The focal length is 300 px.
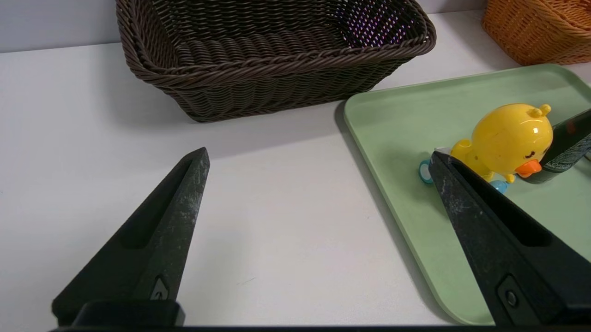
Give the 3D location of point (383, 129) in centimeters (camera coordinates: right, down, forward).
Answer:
(10.6, -4.7, 35.6)

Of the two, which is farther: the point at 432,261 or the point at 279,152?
the point at 279,152

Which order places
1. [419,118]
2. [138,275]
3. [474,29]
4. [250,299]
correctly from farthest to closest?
[474,29], [419,118], [250,299], [138,275]

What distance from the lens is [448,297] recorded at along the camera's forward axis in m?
0.261

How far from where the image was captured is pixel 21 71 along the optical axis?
1.147ft

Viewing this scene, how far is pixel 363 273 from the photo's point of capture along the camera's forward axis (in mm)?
268

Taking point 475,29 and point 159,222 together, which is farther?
point 475,29

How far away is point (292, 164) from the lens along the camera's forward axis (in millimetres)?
321

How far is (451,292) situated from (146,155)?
0.323m

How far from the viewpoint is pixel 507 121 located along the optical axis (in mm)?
227

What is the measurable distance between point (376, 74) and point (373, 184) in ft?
0.402

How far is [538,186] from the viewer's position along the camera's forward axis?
336mm

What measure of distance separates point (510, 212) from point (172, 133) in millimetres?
314

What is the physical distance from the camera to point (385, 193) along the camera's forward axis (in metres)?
0.301

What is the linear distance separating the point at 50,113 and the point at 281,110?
25.5cm

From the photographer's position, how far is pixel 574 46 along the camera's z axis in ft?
1.336

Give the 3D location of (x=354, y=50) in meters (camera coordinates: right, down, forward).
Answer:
(0.056, -0.110, 0.276)
